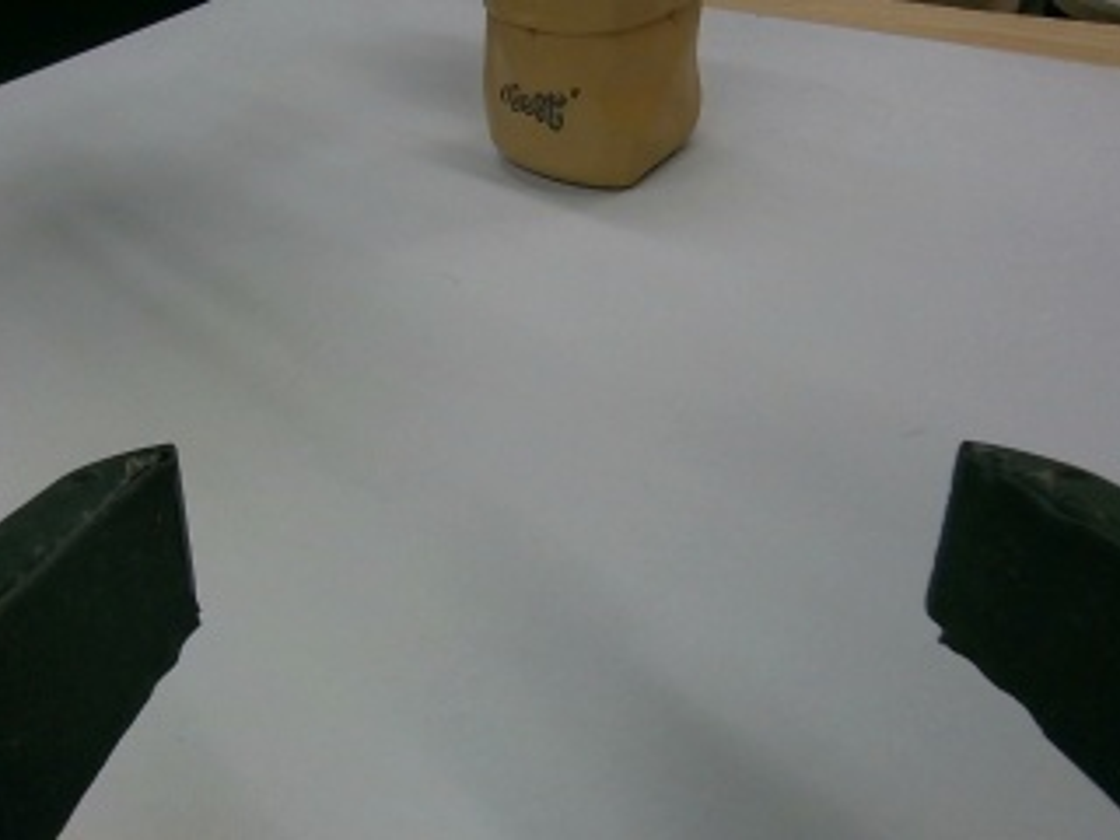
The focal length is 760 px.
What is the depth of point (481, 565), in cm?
18.0
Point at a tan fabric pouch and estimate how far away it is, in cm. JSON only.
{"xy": [589, 61], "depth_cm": 25.7}
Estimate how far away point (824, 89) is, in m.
0.32
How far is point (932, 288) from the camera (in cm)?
22.1
